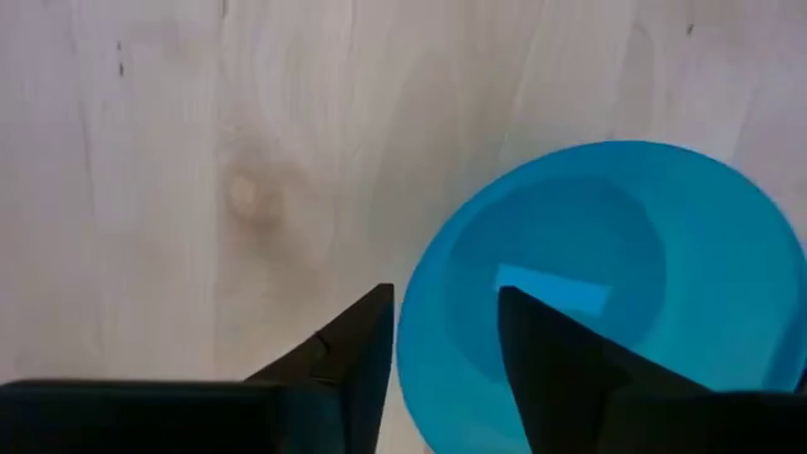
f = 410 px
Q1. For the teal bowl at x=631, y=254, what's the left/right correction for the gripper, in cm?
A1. Right 7.7 cm.

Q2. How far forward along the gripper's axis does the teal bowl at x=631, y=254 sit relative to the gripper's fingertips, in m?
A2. 0.050 m.

